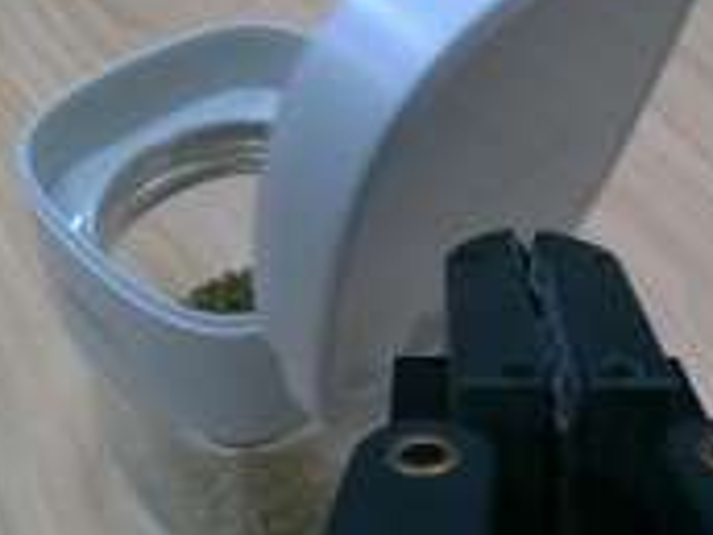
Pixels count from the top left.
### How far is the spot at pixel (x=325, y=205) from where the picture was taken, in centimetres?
12.5

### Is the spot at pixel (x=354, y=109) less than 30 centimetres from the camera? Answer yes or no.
yes

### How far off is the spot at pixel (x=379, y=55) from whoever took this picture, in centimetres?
11.8

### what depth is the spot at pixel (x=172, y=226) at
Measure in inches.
11.9

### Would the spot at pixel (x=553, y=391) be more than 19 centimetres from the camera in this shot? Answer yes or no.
no

